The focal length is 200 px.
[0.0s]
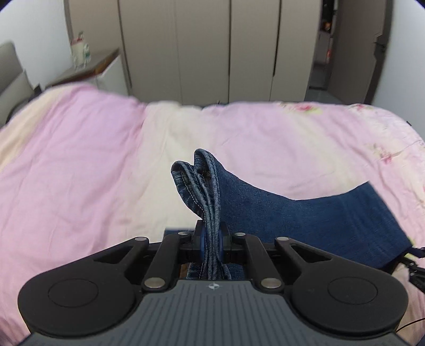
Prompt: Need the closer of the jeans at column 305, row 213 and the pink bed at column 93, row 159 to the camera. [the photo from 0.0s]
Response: jeans

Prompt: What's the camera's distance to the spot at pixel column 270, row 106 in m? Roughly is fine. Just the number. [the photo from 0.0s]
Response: 0.62

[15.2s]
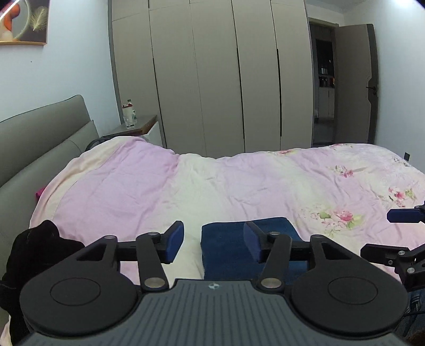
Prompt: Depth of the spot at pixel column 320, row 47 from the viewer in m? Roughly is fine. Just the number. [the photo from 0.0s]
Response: 3.08

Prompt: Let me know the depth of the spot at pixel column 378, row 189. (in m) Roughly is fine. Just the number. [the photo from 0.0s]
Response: 0.40

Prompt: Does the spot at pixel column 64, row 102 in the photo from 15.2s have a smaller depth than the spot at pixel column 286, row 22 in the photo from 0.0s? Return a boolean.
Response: True

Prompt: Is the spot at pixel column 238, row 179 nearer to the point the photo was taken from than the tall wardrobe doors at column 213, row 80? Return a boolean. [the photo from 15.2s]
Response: True

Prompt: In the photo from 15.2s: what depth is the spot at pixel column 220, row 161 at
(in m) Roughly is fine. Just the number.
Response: 1.01

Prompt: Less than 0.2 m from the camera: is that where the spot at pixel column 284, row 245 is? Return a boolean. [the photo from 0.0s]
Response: True

